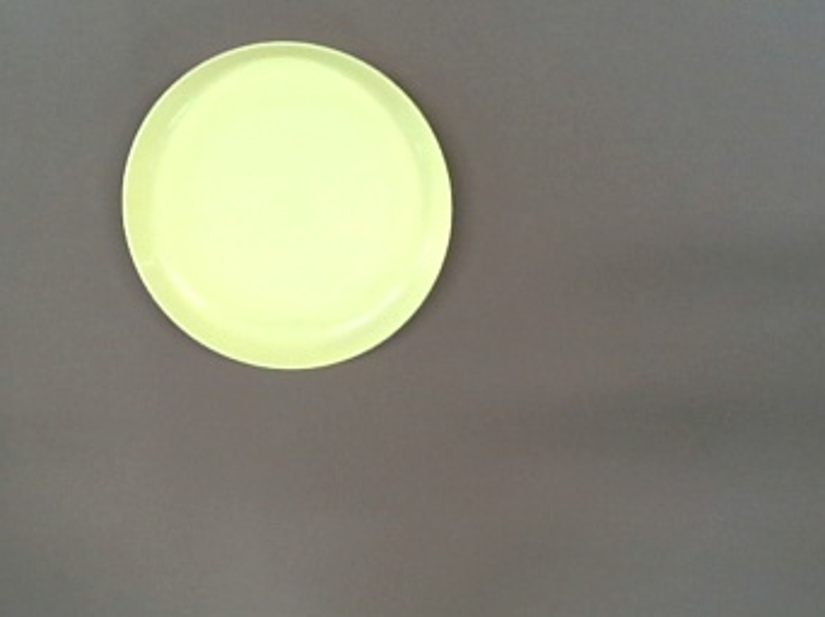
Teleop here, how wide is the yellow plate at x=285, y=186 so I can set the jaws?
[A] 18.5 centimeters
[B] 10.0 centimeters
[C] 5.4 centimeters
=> A
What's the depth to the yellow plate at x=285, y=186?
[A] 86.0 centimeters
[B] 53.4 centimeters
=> B
